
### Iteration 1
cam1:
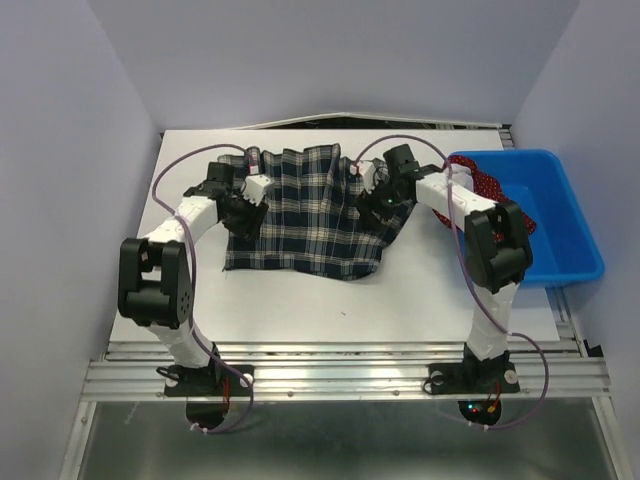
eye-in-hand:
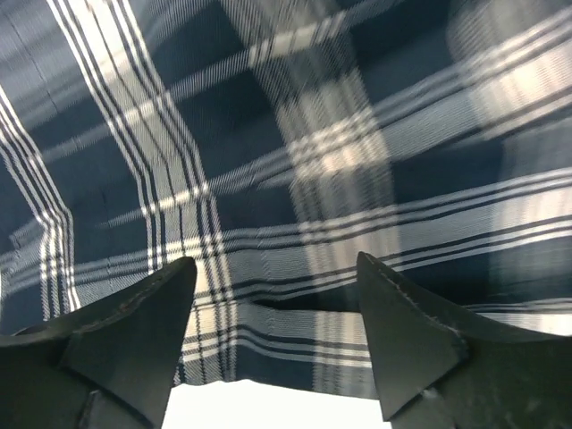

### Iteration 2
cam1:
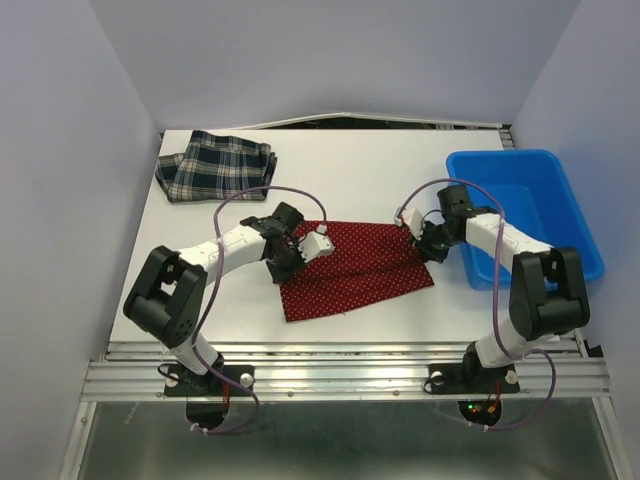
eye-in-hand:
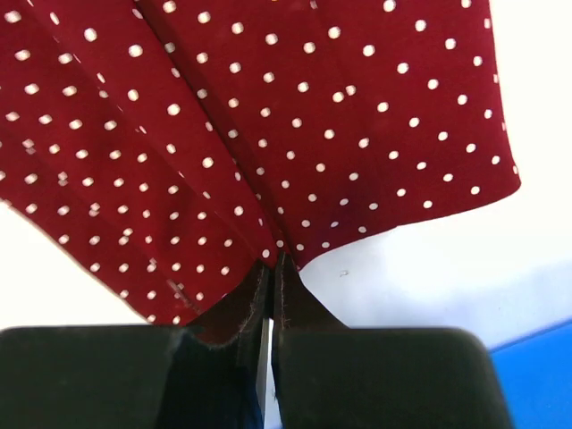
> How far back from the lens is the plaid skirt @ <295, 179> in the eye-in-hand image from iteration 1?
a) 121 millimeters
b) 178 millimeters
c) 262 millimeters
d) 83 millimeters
b)
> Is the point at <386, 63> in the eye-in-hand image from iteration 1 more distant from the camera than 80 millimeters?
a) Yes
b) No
a)
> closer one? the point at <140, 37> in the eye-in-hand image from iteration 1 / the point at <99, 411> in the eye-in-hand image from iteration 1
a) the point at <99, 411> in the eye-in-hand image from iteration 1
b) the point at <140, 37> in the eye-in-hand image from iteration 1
a)
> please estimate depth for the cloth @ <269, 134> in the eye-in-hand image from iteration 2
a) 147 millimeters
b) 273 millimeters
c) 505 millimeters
a)
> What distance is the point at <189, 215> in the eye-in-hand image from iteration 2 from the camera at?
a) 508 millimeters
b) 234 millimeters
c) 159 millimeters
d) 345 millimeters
c)
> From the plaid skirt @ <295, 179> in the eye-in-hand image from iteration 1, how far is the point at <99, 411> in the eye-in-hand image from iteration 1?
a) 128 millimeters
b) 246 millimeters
a)
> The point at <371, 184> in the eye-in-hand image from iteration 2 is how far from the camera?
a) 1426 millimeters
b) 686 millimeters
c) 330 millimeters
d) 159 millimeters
d)
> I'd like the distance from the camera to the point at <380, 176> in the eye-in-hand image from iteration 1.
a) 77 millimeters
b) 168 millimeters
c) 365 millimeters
b)
